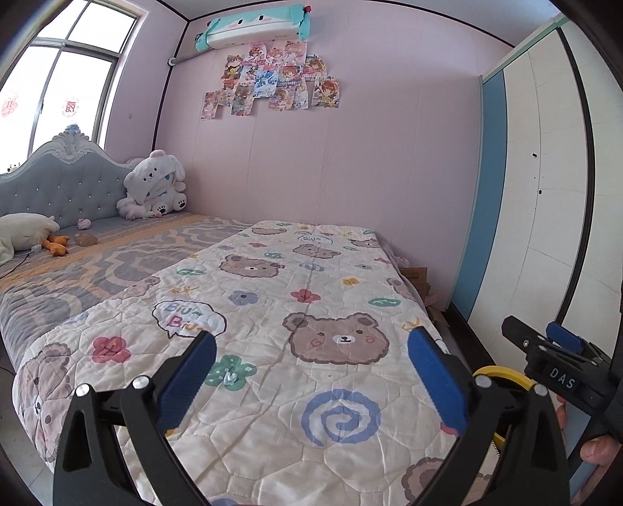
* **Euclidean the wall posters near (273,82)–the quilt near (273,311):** 1.90 m
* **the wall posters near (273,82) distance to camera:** 1.53 m
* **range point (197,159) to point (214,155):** 0.19 m
